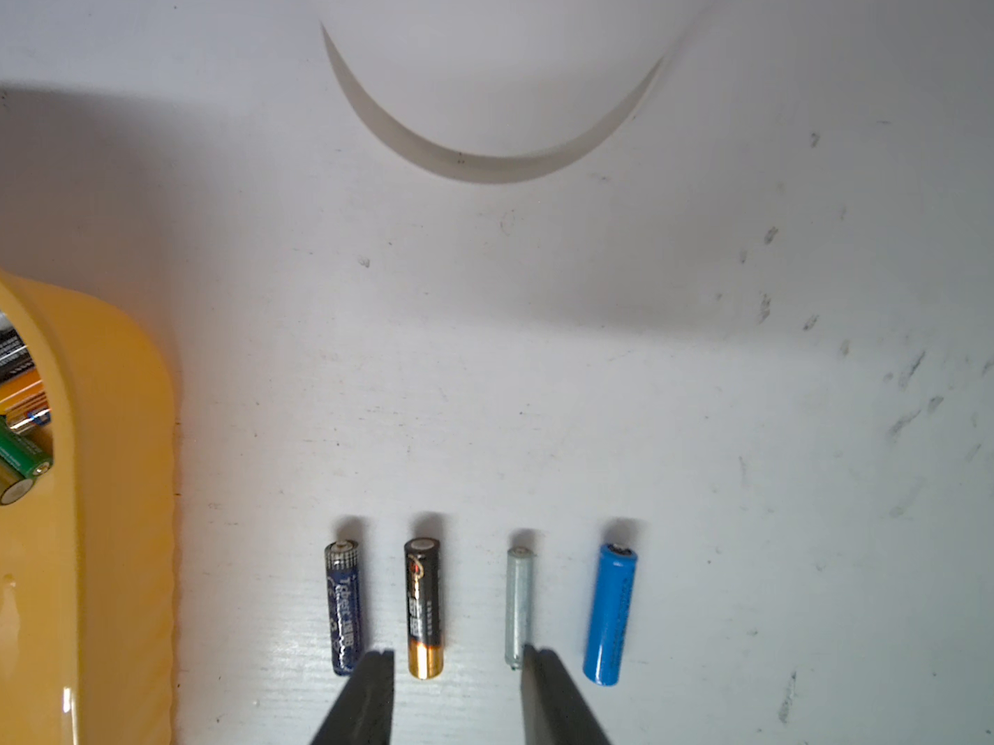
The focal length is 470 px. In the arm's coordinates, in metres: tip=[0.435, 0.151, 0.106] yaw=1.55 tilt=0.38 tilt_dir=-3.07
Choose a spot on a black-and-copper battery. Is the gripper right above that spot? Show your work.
Black-and-copper battery: pixel (421, 551)
Going straight down, the gripper lands at: (461, 522)
Offset right in the picture ≈ -0.015 m
Offset up in the picture ≈ -0.007 m
Picture right, in the arm's axes = (cos(yaw), sin(yaw)) = (cos(1.55), sin(1.55)) = (0.021, 1.000)
Picture up, in the arm's axes = (-sin(yaw), cos(yaw)) = (-1.000, 0.021)
Move = offset right × picture right + offset up × picture up = -0.015 × (0.021, 1.000) + (-0.007) × (-1.000, 0.021) = (0.007, -0.015) m
New position = tip + move = (0.435, 0.151) + (0.007, -0.015) = (0.442, 0.136) m
Distance to move = √(0.007² + (-0.015)²) = 0.017 m
Lined up (within 0.02 m)? 0.017 < 0.02, so yes
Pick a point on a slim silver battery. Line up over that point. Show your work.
Slim silver battery: pixel (518, 557)
Going straight down, the gripper lands at: (461, 522)
Offset right in the picture ≈ 0.023 m
Offset up in the picture ≈ -0.011 m
Picture right, in the arm's axes = (cos(yaw), sin(yaw)) = (cos(1.55), sin(1.55)) = (0.021, 1.000)
Picture up, in the arm's axes = (-sin(yaw), cos(yaw)) = (-1.000, 0.021)
Move = offset right × picture right + offset up × picture up = 0.023 × (0.021, 1.000) + (-0.011) × (-1.000, 0.021) = (0.011, 0.023) m
New position = tip + move = (0.435, 0.151) + (0.011, 0.023) = (0.446, 0.174) m
Distance to move = √(0.011² + 0.023²) = 0.025 m
Lined up to begin with (within 0.02 m)? 0.025 ≥ 0.02, so no
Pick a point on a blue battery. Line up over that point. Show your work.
Blue battery: pixel (616, 568)
Going straight down, the gripper lands at: (461, 522)
Offset right in the picture ≈ 0.059 m
Offset up in the picture ≈ -0.012 m
Picture right, in the arm's axes = (cos(yaw), sin(yaw)) = (cos(1.55), sin(1.55)) = (0.021, 1.000)
Picture up, in the arm's axes = (-sin(yaw), cos(yaw)) = (-1.000, 0.021)
Move = offset right × picture right + offset up × picture up = 0.059 × (0.021, 1.000) + (-0.012) × (-1.000, 0.021) = (0.013, 0.059) m
New position = tip + move = (0.435, 0.151) + (0.013, 0.059) = (0.448, 0.210) m
Distance to move = √(0.013² + 0.059²) = 0.060 m
Lined up to begin with (within 0.02 m)? 0.060 ≥ 0.02, so no
